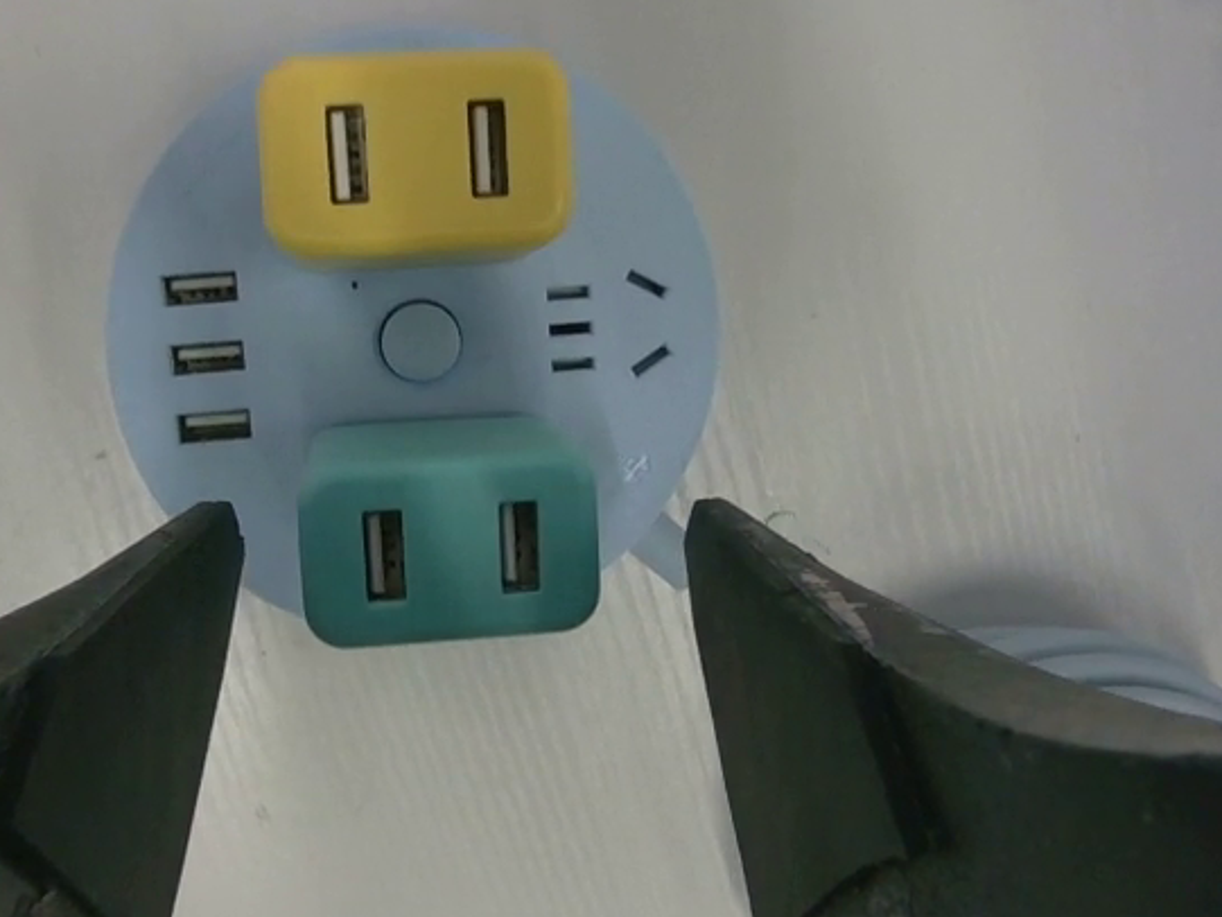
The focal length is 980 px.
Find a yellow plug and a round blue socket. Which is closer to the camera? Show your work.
Yellow plug: at (414, 141), depth ≈ 12.3 cm
Round blue socket: at (249, 348), depth ≈ 16.7 cm
Depths: 12.3 < 16.7
Closer to the camera: yellow plug
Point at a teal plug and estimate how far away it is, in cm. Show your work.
Pixel: (448, 502)
Endpoints: (298, 540), (597, 517)
Apparent span = √((597 - 298)² + (540 - 517)²) = 300 px
Real span ≈ 4.1 cm
Distance from the camera = focal length × real span / apparent span = 980 × 4.1 / 300 = 13.4 cm
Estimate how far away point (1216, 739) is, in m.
0.060
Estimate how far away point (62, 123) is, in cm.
18.8
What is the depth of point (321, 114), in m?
0.121
